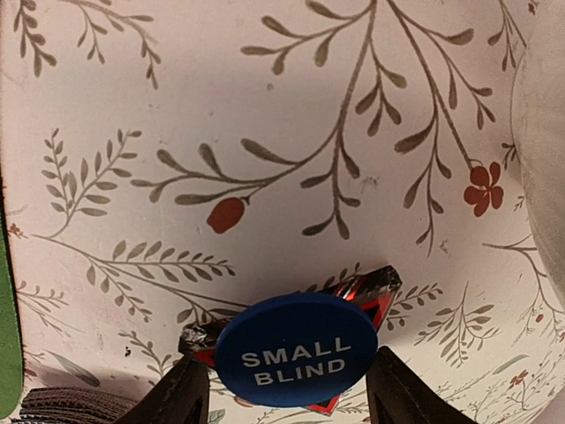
The distance between the lens and the red-black triangle marker at (x=375, y=284) is 8.4 centimeters.
The distance between the lens and the blue round button at (x=296, y=351) is 7.9 centimeters.
The spot at (x=274, y=38) lies at roughly 6.2 centimeters from the camera.
